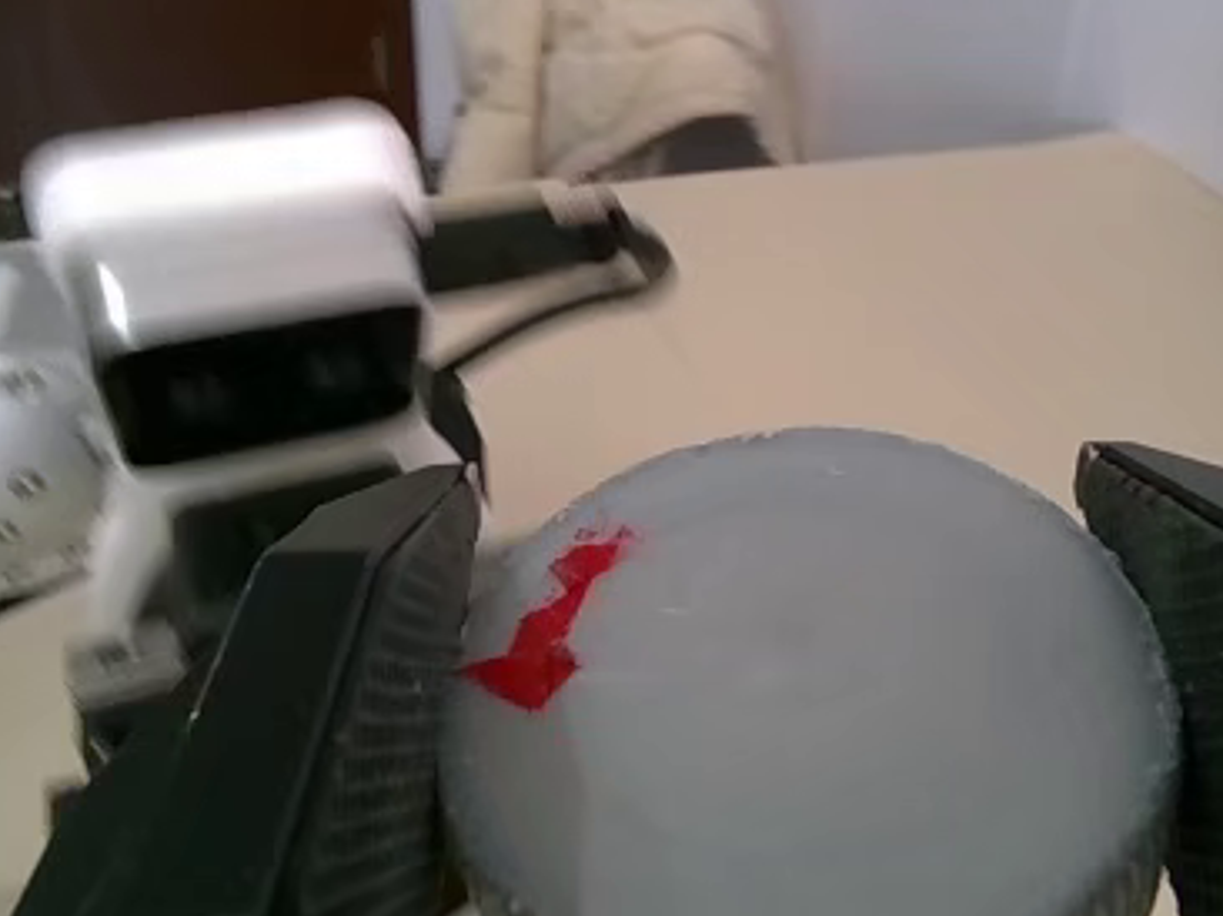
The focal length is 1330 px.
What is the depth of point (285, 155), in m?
0.172
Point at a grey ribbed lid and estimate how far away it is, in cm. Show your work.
Location: (817, 844)
Endpoints: (442, 763), (1174, 763)
Size in pixels = 1174 − 442 = 732 px
Physical size ≈ 4.7 cm
Depth = focal length × physical size / size in pixels = 1330 × 4.7 / 732 = 8.5 cm
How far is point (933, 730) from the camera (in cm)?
8.3
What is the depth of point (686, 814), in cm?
8.1
